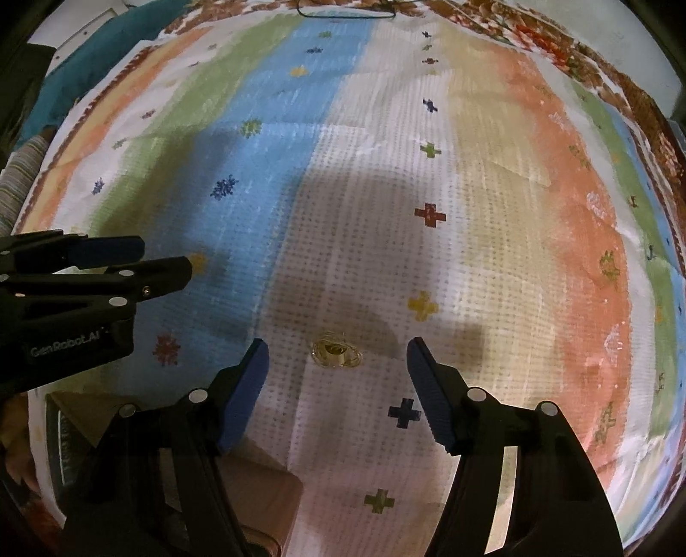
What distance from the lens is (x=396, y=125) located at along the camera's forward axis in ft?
0.57

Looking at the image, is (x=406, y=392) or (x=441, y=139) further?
(x=441, y=139)

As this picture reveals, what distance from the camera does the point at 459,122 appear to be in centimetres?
17.9

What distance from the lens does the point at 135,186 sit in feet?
0.57

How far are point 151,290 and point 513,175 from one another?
0.803 ft

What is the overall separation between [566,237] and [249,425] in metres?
0.25

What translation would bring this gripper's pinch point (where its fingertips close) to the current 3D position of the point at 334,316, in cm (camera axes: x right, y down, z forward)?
(-0.5, -1.8, 0.7)

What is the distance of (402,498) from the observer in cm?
10.4

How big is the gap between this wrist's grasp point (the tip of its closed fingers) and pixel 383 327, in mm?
24

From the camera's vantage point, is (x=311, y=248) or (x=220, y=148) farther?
(x=220, y=148)

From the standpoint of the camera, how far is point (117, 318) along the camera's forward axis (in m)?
0.06

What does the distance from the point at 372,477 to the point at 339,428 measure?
34 mm

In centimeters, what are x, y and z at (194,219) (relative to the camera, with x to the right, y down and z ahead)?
(-10.3, -4.3, 16.0)

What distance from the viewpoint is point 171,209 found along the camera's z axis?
16.4 centimetres

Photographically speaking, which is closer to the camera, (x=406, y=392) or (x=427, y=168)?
(x=406, y=392)

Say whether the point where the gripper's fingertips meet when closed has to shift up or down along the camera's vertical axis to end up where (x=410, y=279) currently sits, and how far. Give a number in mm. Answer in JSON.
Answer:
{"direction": "up", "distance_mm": 37}

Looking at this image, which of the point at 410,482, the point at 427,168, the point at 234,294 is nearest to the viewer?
the point at 410,482

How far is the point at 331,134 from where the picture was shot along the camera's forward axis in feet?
0.57

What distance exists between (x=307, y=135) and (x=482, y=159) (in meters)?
0.13

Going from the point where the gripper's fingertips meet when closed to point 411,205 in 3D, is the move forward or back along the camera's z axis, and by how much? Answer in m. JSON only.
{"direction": "forward", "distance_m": 0.025}

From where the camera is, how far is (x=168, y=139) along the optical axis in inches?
7.48

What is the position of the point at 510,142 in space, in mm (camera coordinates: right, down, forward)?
(149, -122, 175)

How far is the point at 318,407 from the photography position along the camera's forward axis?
12.3cm

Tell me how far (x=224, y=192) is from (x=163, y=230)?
0.06 meters

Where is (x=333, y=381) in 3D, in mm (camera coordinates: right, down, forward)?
(-5, 51, 126)

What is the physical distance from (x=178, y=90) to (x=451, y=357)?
0.40 metres

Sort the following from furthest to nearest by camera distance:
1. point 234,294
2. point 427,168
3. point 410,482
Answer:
point 427,168
point 234,294
point 410,482
